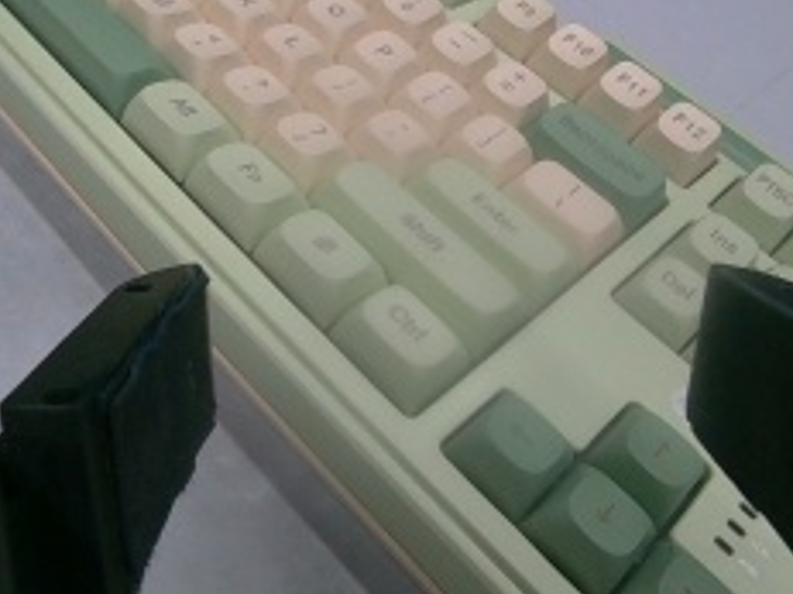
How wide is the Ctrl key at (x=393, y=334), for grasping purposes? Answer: It's about 2.2 centimetres across.
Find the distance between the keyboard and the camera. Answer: 17.6 centimetres or so.
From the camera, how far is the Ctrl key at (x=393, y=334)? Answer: Roughly 13.9 centimetres from the viewpoint.
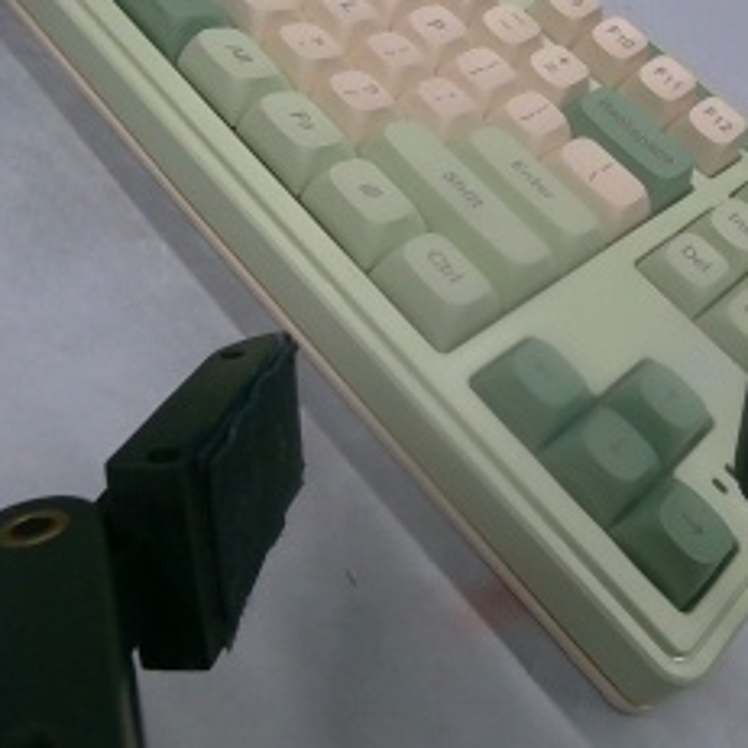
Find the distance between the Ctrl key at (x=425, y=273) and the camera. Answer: 13.9 centimetres or so.
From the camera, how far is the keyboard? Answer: Roughly 15.3 centimetres from the viewpoint.
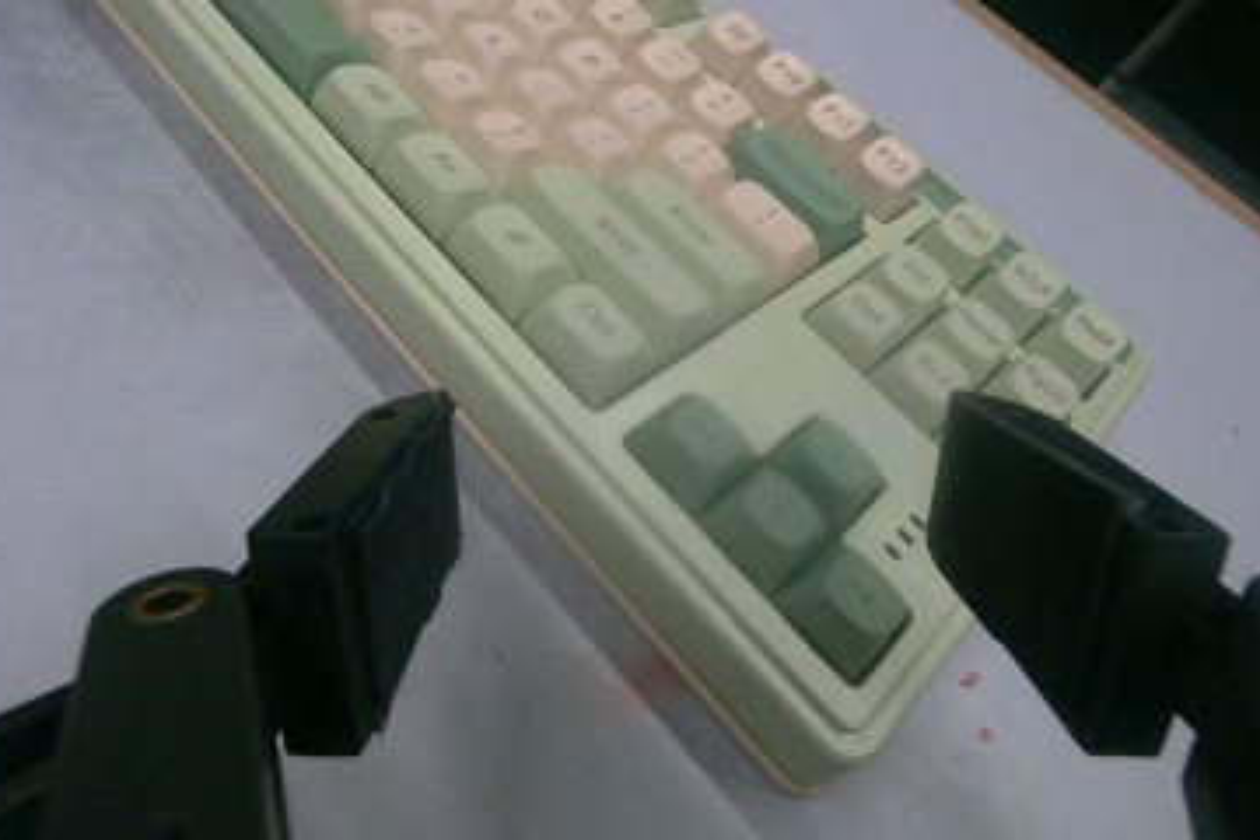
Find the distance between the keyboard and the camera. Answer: 15.8 centimetres or so.
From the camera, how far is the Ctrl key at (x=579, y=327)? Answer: Roughly 14.1 centimetres from the viewpoint.
